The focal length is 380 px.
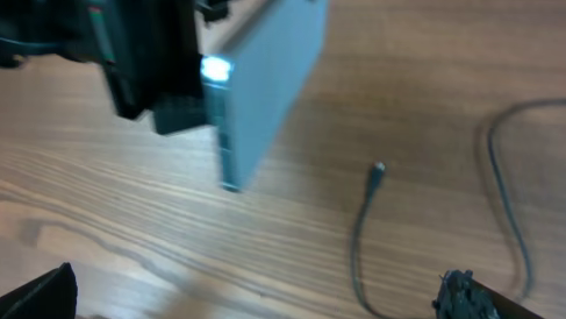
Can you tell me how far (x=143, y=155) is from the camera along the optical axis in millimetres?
515

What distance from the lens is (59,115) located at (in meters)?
0.565

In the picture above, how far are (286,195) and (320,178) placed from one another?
0.148ft

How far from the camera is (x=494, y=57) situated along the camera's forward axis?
411 millimetres

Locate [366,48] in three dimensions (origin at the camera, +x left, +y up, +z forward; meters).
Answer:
(-0.098, 0.131, 0.448)

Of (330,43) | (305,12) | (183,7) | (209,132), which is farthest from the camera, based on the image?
(209,132)

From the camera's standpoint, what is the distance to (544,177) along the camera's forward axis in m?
0.389

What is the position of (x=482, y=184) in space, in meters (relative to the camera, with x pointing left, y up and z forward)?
(-0.205, -0.025, 0.402)

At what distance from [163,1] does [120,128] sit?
37.2 centimetres

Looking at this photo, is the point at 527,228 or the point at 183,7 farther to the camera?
the point at 527,228

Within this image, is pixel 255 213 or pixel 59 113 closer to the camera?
pixel 255 213

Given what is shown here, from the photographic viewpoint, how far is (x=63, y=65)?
573mm

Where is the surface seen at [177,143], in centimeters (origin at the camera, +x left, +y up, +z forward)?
(14.4, 2.1, 50.2)

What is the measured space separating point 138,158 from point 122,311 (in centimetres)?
20.8

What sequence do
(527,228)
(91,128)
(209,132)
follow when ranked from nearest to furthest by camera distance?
(527,228) → (209,132) → (91,128)

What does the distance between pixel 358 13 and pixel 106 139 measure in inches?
15.25

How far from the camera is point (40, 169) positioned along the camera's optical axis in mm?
565

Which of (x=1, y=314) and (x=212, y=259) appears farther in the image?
(x=212, y=259)

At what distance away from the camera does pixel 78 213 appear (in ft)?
1.758

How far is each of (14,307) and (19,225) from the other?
62.1cm

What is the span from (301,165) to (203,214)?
0.465 feet

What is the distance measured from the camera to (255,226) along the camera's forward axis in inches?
18.19

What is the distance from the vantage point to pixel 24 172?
572mm
